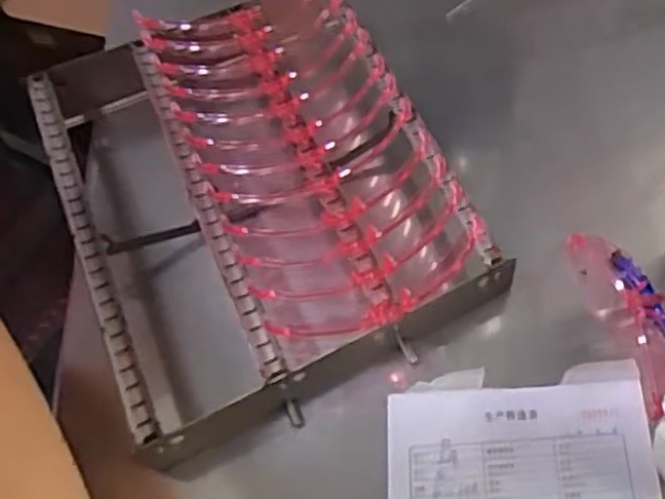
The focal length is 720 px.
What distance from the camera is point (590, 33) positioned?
0.627 metres

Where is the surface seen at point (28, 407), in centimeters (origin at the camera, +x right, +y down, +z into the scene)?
(-15.5, 8.0, 44.0)

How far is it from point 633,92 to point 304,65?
0.310 m

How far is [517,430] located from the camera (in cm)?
48.9

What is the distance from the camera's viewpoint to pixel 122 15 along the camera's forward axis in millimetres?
929

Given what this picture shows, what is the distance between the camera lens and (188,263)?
2.006ft

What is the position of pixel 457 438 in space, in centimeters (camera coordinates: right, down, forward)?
(8.6, 12.5, 49.3)

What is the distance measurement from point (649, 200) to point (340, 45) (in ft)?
1.111

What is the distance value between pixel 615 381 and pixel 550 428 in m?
0.056

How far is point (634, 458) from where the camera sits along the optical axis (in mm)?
467

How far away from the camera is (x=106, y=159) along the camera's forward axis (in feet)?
2.346

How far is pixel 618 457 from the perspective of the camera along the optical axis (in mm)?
470

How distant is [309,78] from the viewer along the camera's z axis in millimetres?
552

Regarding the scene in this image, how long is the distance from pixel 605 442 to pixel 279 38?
37.9 cm

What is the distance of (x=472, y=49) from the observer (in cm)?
63.3

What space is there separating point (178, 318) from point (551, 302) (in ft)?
0.985

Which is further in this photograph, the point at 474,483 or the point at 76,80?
the point at 76,80

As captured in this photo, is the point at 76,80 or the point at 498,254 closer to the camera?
the point at 498,254

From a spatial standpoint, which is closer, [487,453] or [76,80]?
[487,453]

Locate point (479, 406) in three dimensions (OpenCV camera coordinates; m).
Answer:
(0.103, 0.106, 0.498)

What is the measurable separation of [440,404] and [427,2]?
0.435 m
